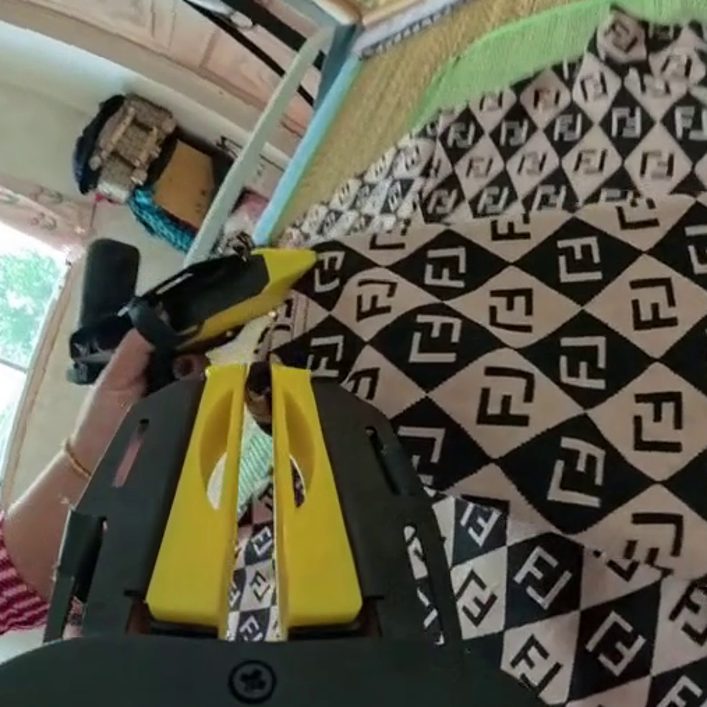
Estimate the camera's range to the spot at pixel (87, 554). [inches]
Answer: About 2.2 in
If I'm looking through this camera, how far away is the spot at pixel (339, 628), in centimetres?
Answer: About 5.9 cm
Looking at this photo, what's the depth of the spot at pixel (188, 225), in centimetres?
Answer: About 196.6 cm
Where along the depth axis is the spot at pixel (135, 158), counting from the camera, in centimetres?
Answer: About 154.1 cm
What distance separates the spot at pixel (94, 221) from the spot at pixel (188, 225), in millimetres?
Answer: About 851 mm
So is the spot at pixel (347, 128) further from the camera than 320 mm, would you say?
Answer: Yes
